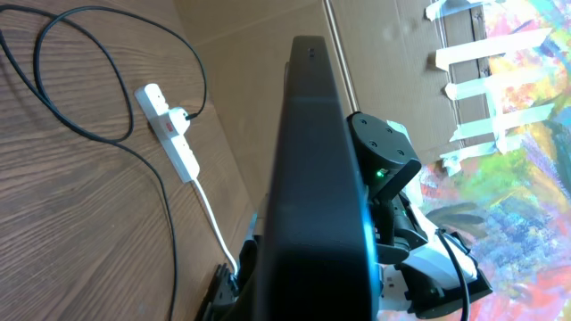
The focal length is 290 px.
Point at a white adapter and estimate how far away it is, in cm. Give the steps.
Location: (167, 119)
Endpoints: (149, 84), (198, 172)
Size in pixels = sqrt((198 - 149)^2 + (172 - 84)^2) = 101 px
Physical size: about 20.1 cm
Distance from the camera = focal length * physical size / size in pixels = 290 * 20.1 / 101 = 57.7 cm
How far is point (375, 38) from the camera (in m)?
0.856
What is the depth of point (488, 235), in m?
1.025
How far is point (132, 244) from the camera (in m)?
0.413
